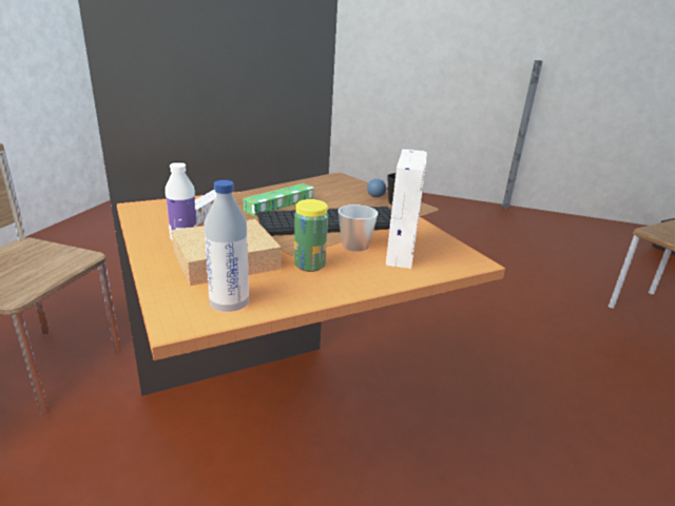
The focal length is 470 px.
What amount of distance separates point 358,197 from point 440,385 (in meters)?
0.98

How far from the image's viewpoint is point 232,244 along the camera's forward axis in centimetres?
76.9

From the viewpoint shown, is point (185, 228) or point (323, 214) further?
point (185, 228)

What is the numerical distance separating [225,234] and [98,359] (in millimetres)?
1552

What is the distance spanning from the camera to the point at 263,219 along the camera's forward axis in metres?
1.17

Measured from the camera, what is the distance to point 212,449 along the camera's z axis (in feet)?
5.28

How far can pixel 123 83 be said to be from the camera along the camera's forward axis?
135.3cm

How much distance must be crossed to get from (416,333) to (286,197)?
1.25 m

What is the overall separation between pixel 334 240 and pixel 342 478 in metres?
0.87

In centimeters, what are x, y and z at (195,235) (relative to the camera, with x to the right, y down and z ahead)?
(-29.2, -3.6, 97.4)

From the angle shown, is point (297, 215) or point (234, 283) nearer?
point (234, 283)

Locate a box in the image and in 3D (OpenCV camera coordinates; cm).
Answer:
(406,208), at (13.9, -9.0, 95.4)

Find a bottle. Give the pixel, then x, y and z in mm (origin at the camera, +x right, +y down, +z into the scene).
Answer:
(227,251), at (-179, -3, 771)

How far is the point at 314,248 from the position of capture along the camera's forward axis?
3.090 feet

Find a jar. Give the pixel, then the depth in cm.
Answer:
[310,235], 92.8 cm

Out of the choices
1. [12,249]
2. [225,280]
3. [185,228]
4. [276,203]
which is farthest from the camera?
[12,249]

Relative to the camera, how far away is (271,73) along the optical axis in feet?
5.01

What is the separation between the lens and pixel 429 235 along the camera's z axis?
117.7cm

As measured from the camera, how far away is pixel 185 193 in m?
1.02

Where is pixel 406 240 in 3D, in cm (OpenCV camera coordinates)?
(14.3, -2.5, 98.4)
